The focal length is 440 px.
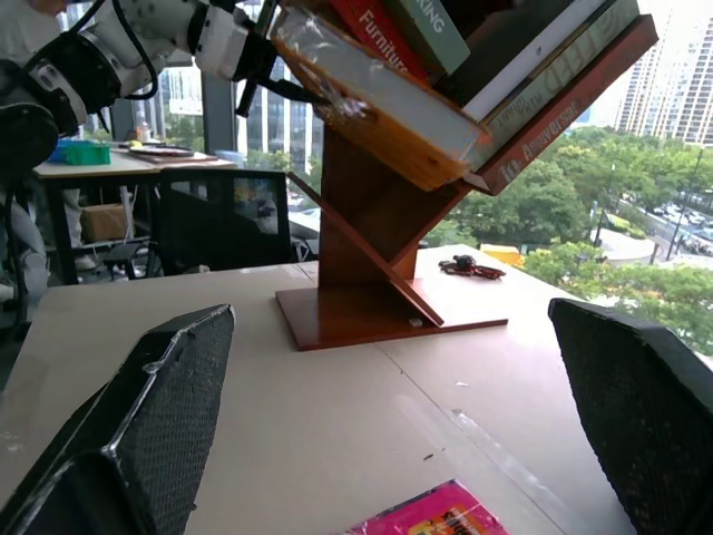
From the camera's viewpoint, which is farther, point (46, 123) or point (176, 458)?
point (46, 123)

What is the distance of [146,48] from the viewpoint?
1.256ft

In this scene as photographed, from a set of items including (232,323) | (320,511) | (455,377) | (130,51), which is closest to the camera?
(232,323)

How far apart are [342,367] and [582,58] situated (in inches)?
14.40

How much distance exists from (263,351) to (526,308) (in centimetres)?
38.9

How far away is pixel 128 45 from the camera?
0.377 metres

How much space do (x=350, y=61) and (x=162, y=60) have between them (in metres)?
0.214

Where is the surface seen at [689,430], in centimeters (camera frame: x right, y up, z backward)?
(4.7, -2.3, -6.0)

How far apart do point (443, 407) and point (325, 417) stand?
114 millimetres

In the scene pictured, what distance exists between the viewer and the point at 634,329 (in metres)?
0.073

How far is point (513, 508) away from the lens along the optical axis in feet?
1.037

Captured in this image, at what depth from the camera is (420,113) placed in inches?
11.32

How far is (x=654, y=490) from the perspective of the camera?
0.217ft

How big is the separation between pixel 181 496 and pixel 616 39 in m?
0.424

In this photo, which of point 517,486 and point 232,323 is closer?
point 232,323

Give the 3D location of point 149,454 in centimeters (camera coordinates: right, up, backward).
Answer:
(-2.9, -2.7, -6.3)

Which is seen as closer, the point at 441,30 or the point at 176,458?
the point at 176,458

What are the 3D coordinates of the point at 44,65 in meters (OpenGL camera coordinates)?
(-0.252, 0.166, -0.357)

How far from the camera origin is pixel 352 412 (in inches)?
16.30

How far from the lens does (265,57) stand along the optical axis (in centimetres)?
37.6

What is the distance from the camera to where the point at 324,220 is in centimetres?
60.3

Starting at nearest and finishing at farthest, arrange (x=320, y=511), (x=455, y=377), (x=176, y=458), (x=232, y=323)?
1. (x=176, y=458)
2. (x=232, y=323)
3. (x=320, y=511)
4. (x=455, y=377)

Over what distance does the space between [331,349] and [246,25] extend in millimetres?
344
